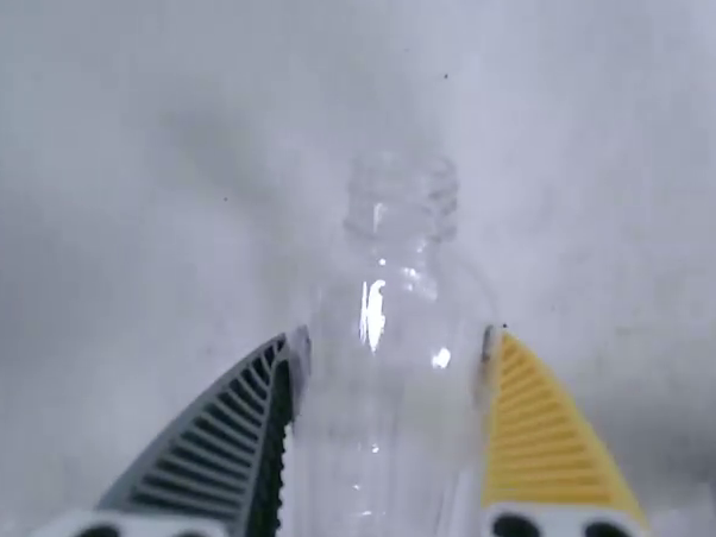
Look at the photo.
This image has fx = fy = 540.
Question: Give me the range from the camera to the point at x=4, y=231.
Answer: Looks like 14.9 cm.

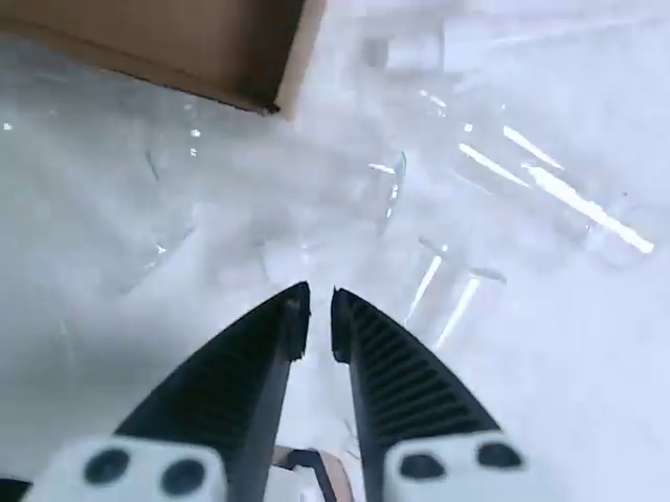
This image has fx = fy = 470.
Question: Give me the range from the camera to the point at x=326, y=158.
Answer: Looks like 21.6 cm.

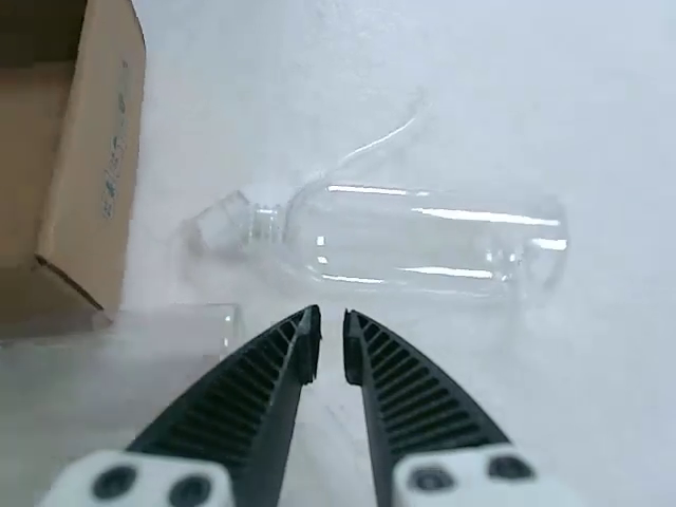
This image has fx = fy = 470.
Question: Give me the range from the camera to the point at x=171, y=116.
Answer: Looks like 22.8 cm.

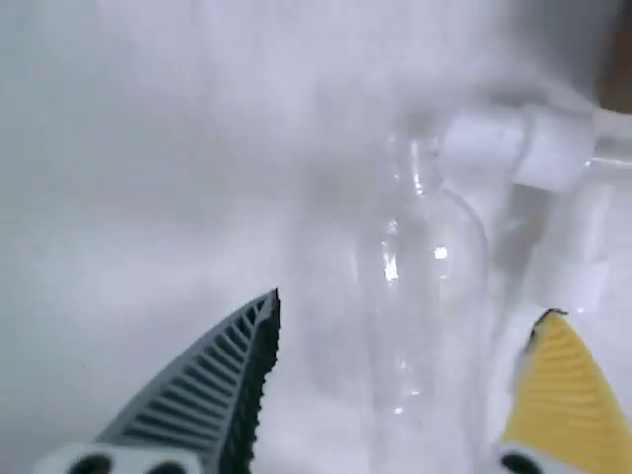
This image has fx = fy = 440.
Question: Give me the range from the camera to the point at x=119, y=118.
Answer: Looks like 14.0 cm.

